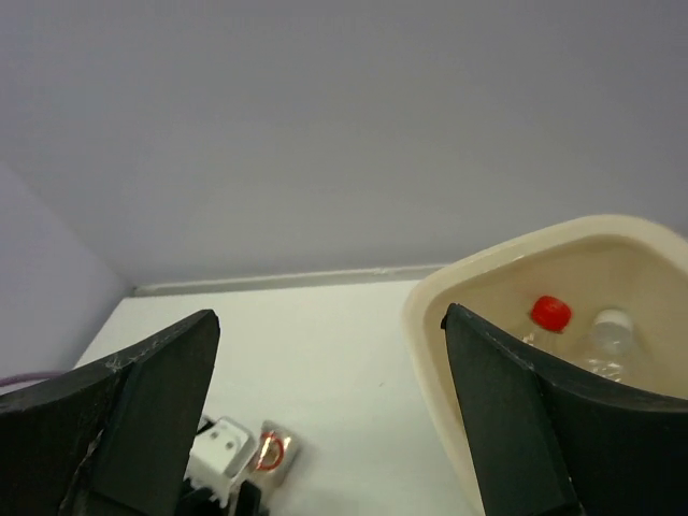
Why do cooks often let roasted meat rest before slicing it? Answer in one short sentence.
Resting helps the meat keep more of its juices when it is cut.

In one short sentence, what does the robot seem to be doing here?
It seems to be moving small items into or out of a large tub.

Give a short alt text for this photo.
Gripper above a white surface beside a cream tub

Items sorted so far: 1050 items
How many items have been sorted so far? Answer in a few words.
1050 items

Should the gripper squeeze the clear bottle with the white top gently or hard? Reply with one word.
Gently

Estimate depth: the white-capped bottle seen at (611,328).
Roughly 365 mm

